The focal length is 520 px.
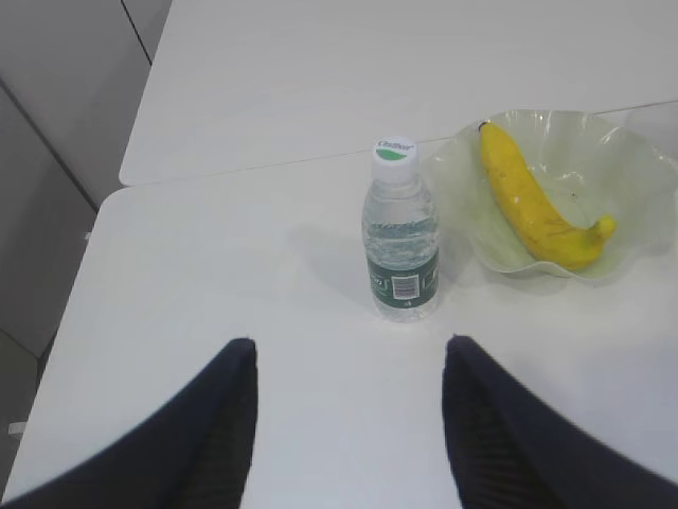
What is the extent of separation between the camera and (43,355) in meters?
1.18

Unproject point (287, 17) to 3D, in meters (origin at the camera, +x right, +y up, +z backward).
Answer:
(-0.084, 0.355, -0.849)

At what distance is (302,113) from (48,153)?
2.820 ft

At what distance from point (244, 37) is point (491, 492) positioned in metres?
0.84

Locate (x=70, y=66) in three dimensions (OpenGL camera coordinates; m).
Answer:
(-0.567, 0.360, -1.109)

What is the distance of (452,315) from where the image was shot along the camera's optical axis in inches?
17.59

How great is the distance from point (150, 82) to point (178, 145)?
0.18m

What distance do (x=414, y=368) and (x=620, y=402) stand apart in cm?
14.8

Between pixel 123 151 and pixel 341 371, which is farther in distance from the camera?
pixel 123 151

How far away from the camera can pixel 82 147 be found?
1267mm

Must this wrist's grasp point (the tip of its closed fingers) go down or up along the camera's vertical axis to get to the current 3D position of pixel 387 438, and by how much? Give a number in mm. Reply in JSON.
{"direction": "down", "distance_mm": 117}

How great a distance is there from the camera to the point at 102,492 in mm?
64

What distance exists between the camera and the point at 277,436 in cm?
40.0

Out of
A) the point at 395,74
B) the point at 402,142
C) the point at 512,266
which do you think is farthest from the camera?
the point at 395,74

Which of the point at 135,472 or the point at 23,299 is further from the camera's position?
the point at 23,299

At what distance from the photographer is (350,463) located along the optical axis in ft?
1.24

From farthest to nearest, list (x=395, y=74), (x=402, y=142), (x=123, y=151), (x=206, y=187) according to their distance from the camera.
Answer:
(x=123, y=151), (x=395, y=74), (x=206, y=187), (x=402, y=142)

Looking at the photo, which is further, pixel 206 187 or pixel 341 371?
pixel 206 187

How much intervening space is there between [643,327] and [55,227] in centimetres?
124.4

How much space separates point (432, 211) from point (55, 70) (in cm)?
104.9

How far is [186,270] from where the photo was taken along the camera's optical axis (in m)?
0.53

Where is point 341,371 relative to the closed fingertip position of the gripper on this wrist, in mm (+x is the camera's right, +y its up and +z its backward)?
(-1, -78, -307)

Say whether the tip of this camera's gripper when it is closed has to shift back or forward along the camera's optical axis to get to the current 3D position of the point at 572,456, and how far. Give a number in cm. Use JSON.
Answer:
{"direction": "back", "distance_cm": 4.8}

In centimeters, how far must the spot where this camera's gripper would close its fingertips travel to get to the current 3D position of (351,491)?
28.6

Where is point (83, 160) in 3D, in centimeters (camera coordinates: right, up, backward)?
(-63.1, 18.8, -129.3)

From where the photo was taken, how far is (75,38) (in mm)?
1066

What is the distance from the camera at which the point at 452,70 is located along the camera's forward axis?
683mm
